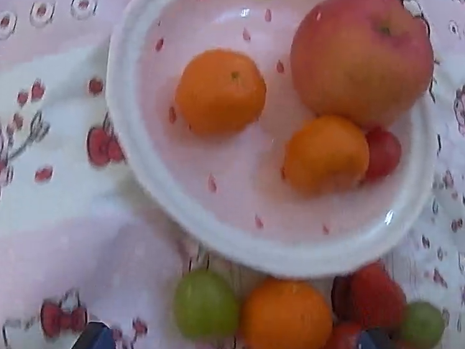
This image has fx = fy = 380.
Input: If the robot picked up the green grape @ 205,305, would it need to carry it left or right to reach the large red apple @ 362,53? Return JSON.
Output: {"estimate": "right"}
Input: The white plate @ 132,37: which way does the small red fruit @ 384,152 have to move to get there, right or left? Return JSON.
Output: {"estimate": "left"}
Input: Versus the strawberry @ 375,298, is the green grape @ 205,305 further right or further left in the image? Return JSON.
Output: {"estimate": "left"}
